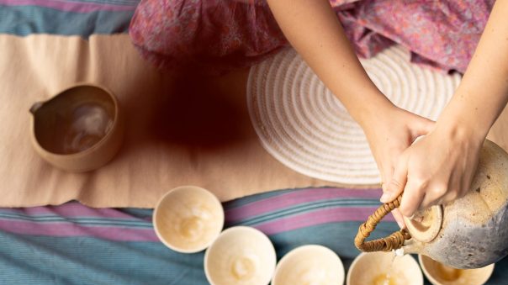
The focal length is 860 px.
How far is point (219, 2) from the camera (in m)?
1.203
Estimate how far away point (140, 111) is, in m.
1.241
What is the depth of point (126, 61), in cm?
127.2
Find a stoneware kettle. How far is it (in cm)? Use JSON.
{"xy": [463, 218], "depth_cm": 82.9}
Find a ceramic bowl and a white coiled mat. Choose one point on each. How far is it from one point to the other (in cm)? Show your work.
Ceramic bowl: at (78, 128), depth ≈ 123.0 cm
White coiled mat: at (327, 120), depth ≈ 123.9 cm
Offset across the image ≈ 35.6 cm
Depth offset = 123.9 − 123.0 = 0.9 cm
Straight-line distance = √(offset across the image² + depth offset²) = √(35.6² + 0.9²) = 35.6 cm
